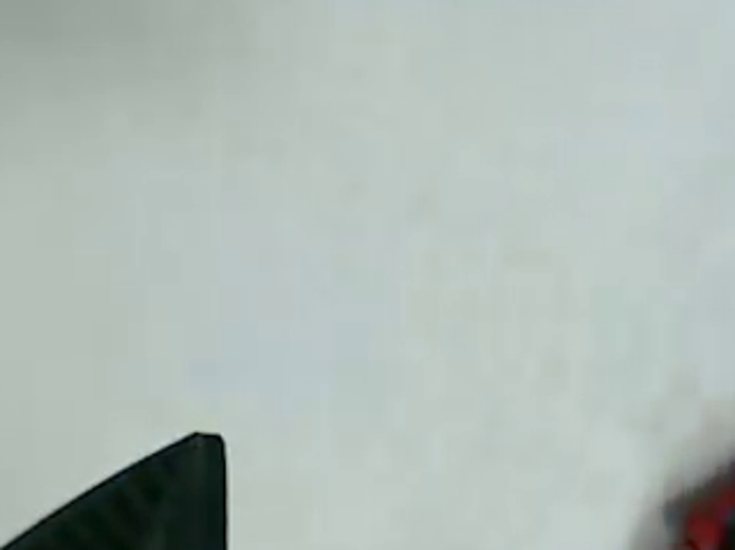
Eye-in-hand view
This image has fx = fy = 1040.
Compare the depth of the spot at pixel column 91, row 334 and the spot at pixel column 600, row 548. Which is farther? spot at pixel column 600, row 548
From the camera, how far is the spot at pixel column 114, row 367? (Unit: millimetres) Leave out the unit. 221
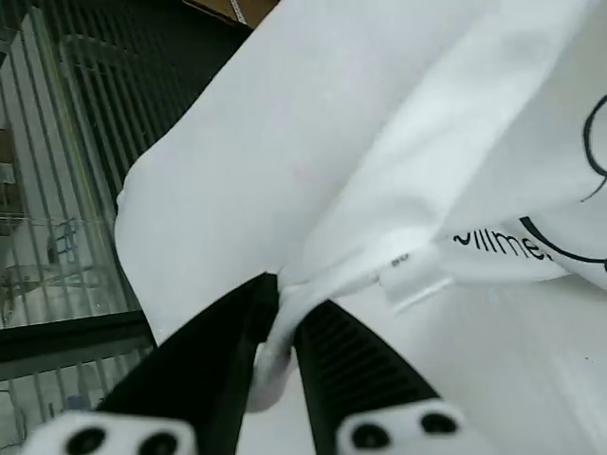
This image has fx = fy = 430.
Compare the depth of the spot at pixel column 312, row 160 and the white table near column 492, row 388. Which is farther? spot at pixel column 312, row 160
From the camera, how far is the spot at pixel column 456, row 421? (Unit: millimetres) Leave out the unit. 76
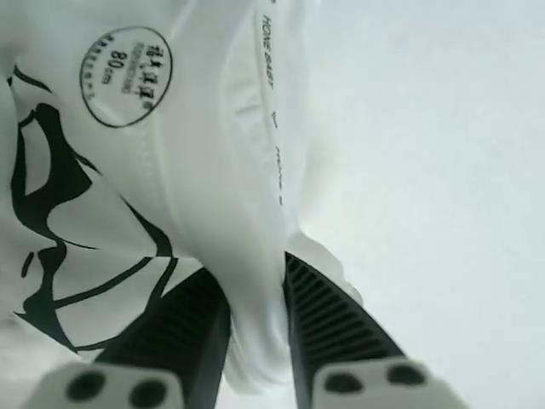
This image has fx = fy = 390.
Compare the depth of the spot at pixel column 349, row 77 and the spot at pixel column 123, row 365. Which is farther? spot at pixel column 349, row 77
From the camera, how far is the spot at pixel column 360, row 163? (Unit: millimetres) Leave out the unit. 172
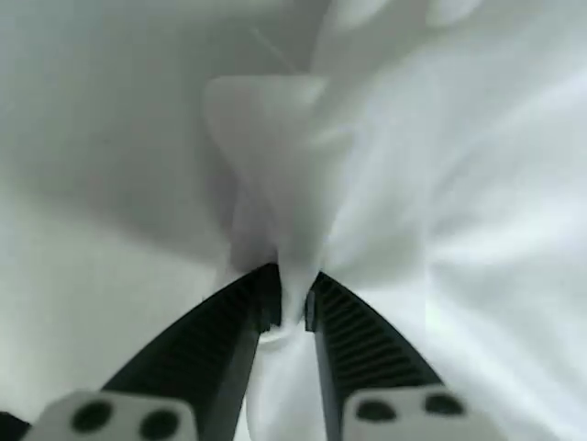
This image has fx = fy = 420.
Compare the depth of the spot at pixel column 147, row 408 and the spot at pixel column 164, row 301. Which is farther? spot at pixel column 164, row 301
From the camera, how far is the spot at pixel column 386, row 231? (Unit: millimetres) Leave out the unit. 119
